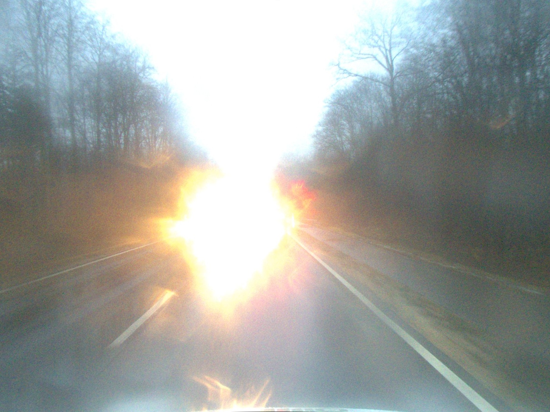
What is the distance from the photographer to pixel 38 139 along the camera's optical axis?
36.3m

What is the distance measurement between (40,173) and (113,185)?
21.5 ft

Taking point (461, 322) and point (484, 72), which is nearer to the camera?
point (461, 322)

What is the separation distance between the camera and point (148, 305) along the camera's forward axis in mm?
8501

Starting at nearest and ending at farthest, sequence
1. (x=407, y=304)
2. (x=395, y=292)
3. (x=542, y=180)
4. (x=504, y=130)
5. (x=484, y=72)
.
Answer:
1. (x=407, y=304)
2. (x=395, y=292)
3. (x=542, y=180)
4. (x=484, y=72)
5. (x=504, y=130)

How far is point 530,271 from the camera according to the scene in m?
21.8

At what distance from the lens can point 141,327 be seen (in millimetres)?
7023

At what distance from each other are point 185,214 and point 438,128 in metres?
21.7

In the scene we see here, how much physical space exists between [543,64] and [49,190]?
98.6ft

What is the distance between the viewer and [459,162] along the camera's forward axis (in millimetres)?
25892

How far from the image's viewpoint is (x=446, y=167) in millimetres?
28643

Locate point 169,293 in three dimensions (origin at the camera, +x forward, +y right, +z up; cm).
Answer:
(964, -183, -145)

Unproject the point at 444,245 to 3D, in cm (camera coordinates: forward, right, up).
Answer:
(3048, 931, -207)

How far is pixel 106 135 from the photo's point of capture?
46.4 meters

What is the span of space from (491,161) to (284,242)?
1076 centimetres

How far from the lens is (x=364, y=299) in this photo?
9544 millimetres

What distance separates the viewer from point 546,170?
18.2 meters

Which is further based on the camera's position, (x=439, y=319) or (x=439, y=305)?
(x=439, y=305)

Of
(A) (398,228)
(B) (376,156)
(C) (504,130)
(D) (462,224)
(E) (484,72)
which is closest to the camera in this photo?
(E) (484,72)

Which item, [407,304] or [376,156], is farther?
[376,156]

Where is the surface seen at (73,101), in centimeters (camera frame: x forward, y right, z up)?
(4132, -1505, 744)

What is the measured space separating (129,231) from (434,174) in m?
26.6

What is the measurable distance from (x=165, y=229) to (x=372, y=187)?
21.4m
